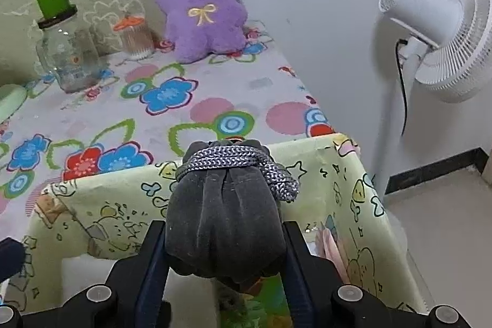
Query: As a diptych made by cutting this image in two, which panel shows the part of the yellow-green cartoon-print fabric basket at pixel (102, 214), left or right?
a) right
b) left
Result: b)
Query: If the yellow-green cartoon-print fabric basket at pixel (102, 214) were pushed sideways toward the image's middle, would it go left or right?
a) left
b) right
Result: b)
